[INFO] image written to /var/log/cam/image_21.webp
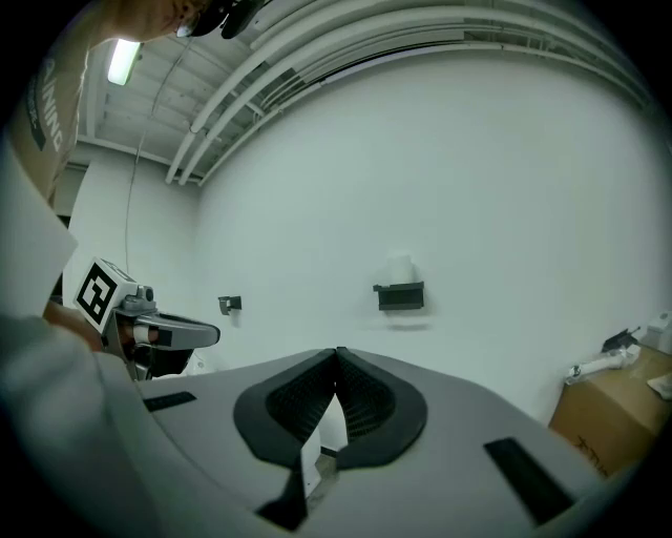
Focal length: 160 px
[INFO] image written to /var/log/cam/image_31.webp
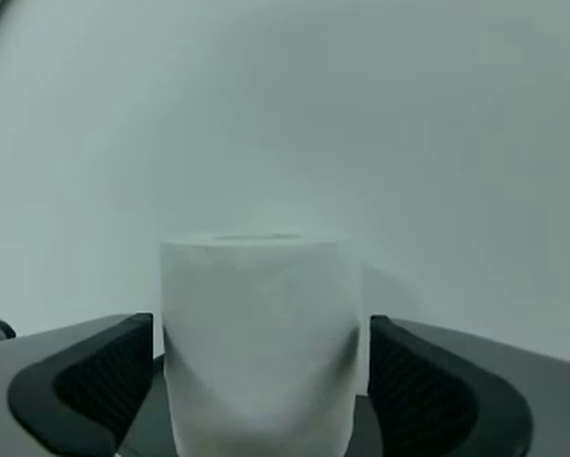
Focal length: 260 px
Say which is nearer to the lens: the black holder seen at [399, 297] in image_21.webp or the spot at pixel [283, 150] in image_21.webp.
the black holder seen at [399, 297] in image_21.webp
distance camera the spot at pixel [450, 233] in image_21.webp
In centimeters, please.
49.3cm
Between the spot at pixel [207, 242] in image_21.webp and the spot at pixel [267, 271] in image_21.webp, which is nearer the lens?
the spot at pixel [267, 271] in image_21.webp
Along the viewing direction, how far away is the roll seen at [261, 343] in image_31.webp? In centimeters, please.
8.3cm
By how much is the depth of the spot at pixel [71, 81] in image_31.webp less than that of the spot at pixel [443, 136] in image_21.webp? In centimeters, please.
20.9cm
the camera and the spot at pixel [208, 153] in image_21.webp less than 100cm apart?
nope
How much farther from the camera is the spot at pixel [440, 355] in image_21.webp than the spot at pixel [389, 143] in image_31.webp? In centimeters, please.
32.5cm
